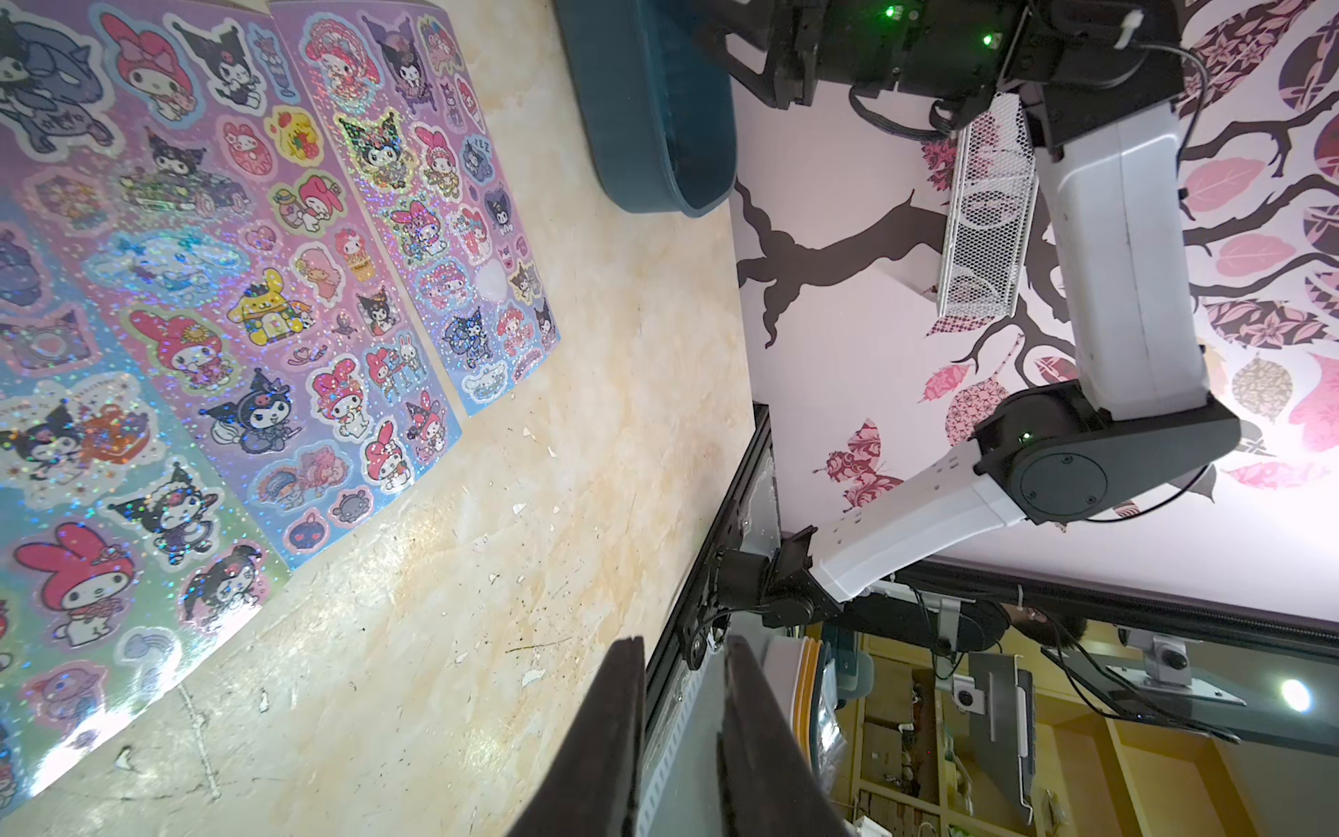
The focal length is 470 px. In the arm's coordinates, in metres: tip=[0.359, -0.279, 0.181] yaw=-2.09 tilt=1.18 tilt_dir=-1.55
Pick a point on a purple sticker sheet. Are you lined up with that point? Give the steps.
Purple sticker sheet: pixel (379, 65)
Where the gripper would land, going straight down: (262, 559)
Offset right in the image ≈ 0.032 m
Offset up in the image ≈ 0.185 m
Image right, in the arm's axes = (cos(yaw), sin(yaw)) = (cos(-2.09), sin(-2.09)) = (-0.496, -0.868)
Image up, in the arm's axes = (-sin(yaw), cos(yaw)) = (0.868, -0.496)
Move = offset right × image right + offset up × image up = 0.032 × (-0.496, -0.868) + 0.185 × (0.868, -0.496) = (0.145, -0.120) m
New position = tip + move = (0.359, -0.279) + (0.145, -0.120) = (0.504, -0.399) m
Distance to move = √(0.145² + (-0.120)²) = 0.188 m
Lined up (within 0.02 m)? 0.188 ≥ 0.02, so no
